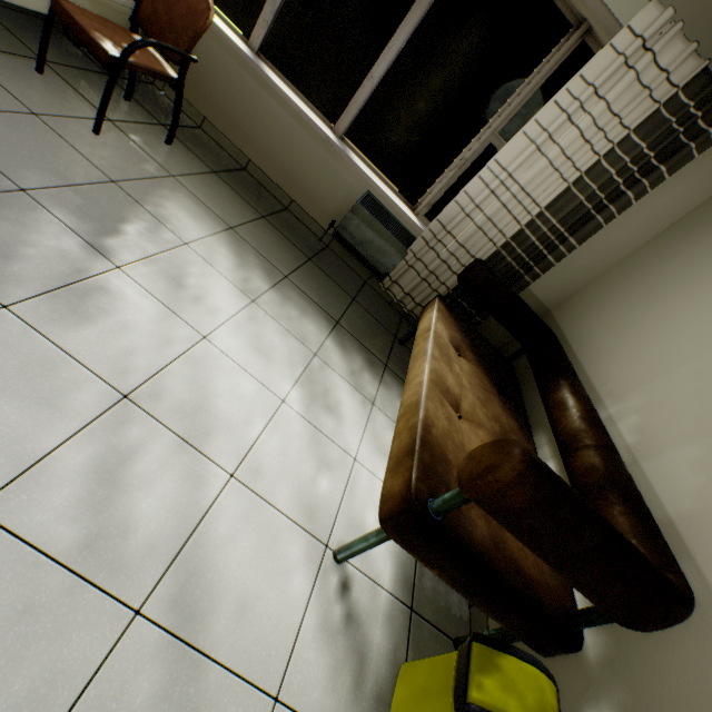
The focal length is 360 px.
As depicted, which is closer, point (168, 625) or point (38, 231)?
point (168, 625)

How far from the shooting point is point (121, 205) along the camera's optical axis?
1943 millimetres

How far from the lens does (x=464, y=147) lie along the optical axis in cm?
294

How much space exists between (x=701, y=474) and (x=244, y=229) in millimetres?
2877

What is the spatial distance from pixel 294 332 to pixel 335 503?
107cm

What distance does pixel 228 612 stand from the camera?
1140 millimetres

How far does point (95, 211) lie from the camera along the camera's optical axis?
5.88ft

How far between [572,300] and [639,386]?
1.32 meters

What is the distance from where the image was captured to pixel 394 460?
1.45 m

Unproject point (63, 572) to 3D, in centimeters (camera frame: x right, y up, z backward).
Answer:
(-78, -58, -96)

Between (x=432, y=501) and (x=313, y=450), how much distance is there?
0.73m

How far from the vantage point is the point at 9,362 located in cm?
116

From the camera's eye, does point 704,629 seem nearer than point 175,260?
Yes

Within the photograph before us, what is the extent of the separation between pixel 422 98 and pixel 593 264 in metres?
1.95

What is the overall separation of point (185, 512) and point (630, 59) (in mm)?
3503

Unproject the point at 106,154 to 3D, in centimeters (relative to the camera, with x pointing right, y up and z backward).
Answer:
(-149, 120, -212)

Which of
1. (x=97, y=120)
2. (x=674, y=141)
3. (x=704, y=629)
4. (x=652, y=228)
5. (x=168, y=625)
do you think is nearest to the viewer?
(x=168, y=625)

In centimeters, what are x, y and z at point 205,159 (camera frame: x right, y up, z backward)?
(-122, 159, -288)

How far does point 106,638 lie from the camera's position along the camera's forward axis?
3.06ft

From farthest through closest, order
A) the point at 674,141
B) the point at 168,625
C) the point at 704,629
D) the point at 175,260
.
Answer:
the point at 674,141, the point at 175,260, the point at 704,629, the point at 168,625

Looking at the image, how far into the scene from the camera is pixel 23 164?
168 cm

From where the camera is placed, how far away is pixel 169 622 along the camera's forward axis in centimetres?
103

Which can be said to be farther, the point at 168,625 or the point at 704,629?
the point at 704,629
